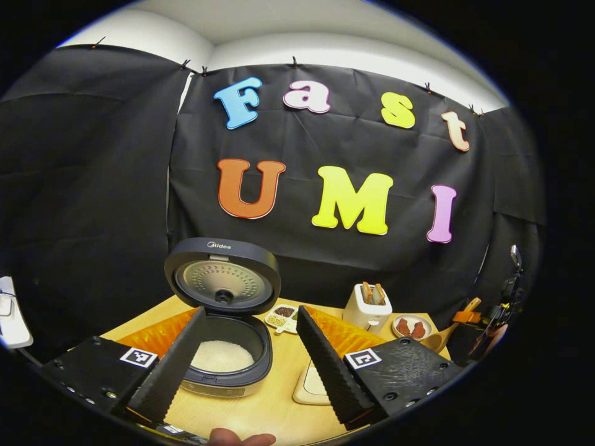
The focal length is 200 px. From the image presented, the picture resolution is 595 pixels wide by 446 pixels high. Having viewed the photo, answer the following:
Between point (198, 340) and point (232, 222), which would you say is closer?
point (198, 340)

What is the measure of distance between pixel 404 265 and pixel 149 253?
1162 millimetres

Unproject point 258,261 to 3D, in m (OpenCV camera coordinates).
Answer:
(-0.054, 0.061, 0.270)

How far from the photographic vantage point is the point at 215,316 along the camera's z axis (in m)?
0.37

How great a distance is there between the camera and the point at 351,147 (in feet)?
2.52

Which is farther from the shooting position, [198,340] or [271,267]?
[271,267]

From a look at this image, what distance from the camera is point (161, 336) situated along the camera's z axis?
0.07m

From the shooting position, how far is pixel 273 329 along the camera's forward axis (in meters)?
0.53

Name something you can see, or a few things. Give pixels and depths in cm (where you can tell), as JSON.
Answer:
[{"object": "beige container", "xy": [313, 387]}, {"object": "orange mat", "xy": [341, 335], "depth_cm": 10.0}, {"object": "rice cooker", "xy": [229, 378]}, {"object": "spoon", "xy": [435, 342]}]

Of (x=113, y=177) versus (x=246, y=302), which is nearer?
(x=246, y=302)

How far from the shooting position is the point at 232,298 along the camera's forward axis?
0.37 metres

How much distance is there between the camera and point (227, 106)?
0.76m

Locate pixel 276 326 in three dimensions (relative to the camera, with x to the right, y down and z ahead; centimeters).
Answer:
(-5.2, 36.3, 53.7)

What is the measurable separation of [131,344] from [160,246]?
920 mm

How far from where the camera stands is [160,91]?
1.829 feet

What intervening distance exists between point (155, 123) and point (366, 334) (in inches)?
40.15

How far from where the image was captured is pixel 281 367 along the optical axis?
36.4 cm

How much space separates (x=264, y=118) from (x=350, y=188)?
516 mm
